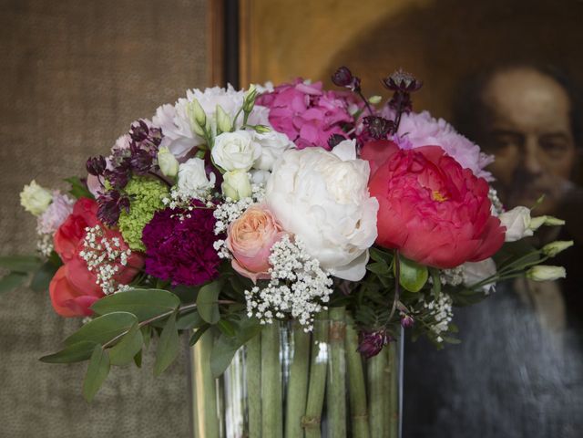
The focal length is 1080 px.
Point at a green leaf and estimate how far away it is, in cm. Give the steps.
Pixel: (138, 303)
Edges: (91, 306), (179, 301)
Size in pixels = sqrt((179 - 91)^2 + (306 - 301)^2) = 88 px
Actual size ≈ 6.9 cm
Depth = focal length * actual size / size in pixels = 1080 * 6.9 / 88 = 84.7 cm
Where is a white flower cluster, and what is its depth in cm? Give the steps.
Pixel: (291, 286)
Edges: (267, 323), (310, 256)
Size in pixels = sqrt((310 - 267)^2 + (323 - 256)^2) = 80 px
Actual size ≈ 6.1 cm
Depth = focal length * actual size / size in pixels = 1080 * 6.1 / 80 = 82.3 cm
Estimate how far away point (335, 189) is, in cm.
81.5
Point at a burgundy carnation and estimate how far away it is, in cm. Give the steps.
Pixel: (181, 246)
Edges: (163, 210), (200, 284)
Size in pixels = sqrt((200 - 163)^2 + (284 - 210)^2) = 83 px
Actual size ≈ 6.4 cm
Depth = focal length * actual size / size in pixels = 1080 * 6.4 / 83 = 83.3 cm
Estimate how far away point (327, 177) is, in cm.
81.8
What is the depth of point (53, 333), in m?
1.244
